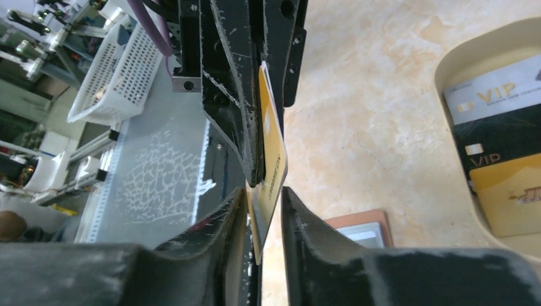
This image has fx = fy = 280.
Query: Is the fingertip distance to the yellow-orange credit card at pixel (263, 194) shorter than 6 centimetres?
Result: yes
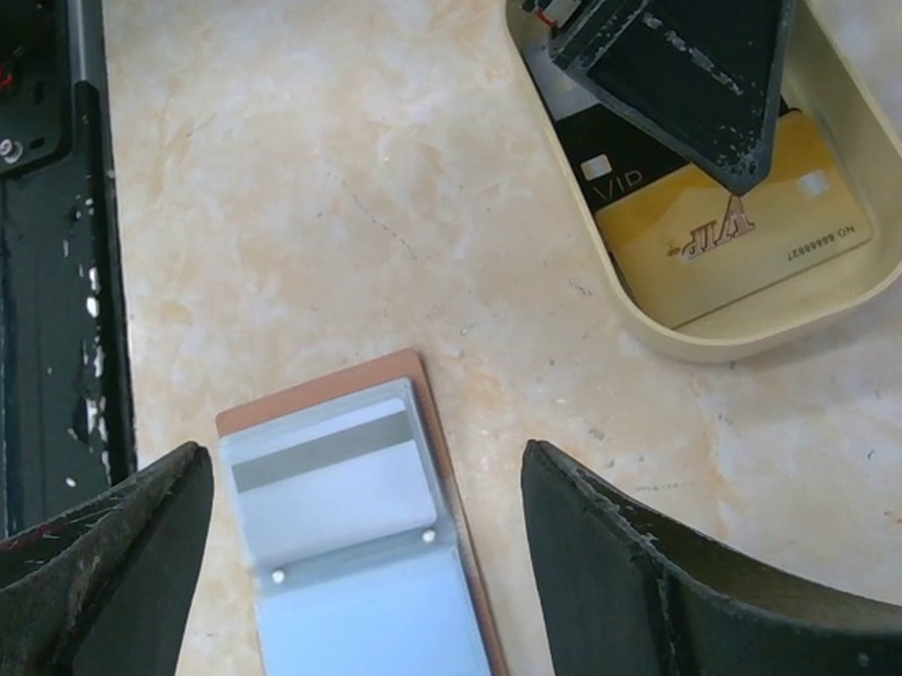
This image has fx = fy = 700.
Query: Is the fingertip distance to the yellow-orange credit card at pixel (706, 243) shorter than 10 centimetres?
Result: no
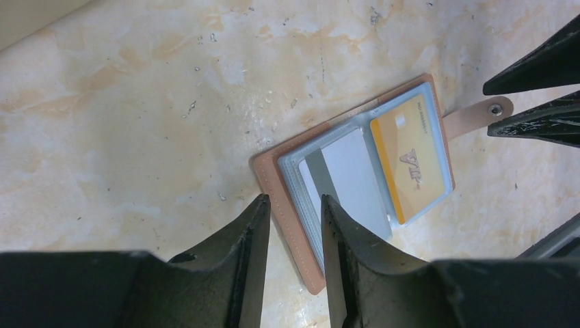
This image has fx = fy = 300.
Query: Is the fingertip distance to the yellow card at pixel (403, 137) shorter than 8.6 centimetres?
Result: no
